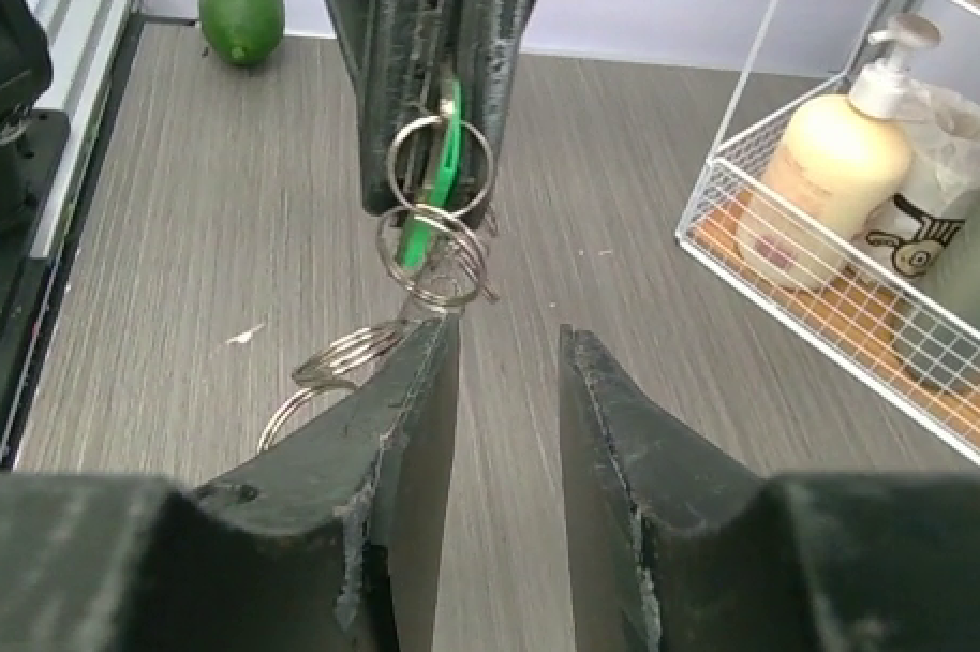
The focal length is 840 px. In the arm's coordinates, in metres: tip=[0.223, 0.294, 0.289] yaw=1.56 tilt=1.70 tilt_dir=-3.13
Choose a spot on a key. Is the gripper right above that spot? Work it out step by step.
Key: pixel (451, 138)
Where the gripper would land: below the image
Error right in the image ≈ -0.015 m
Error up in the image ≈ 0.021 m
Image right, in the arm's axes = (cos(yaw), sin(yaw)) = (cos(1.56), sin(1.56)) = (0.011, 1.000)
Image up, in the arm's axes = (-sin(yaw), cos(yaw)) = (-1.000, 0.011)
Move = error right × image right + error up × image up = -0.015 × (0.011, 1.000) + 0.021 × (-1.000, 0.011) = (-0.021, -0.015) m
Goal = tip + move = (0.223, 0.294) + (-0.021, -0.015) = (0.202, 0.279) m
Length of the move = √((-0.021)² + (-0.015)²) = 0.026 m
Lined up (within 0.02 m)? 0.026 ≥ 0.02, so no
